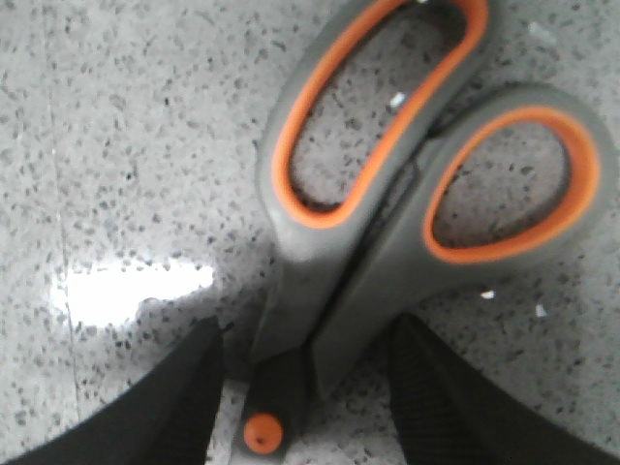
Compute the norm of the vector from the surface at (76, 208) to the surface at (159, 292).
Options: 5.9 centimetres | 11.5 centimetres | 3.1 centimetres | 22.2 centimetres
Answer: 3.1 centimetres
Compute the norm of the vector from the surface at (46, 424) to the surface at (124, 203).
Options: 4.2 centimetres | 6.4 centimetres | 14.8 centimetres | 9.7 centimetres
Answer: 6.4 centimetres
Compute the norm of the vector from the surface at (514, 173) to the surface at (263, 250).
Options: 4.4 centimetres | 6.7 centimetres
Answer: 6.7 centimetres
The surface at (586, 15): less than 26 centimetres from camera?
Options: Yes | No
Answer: Yes
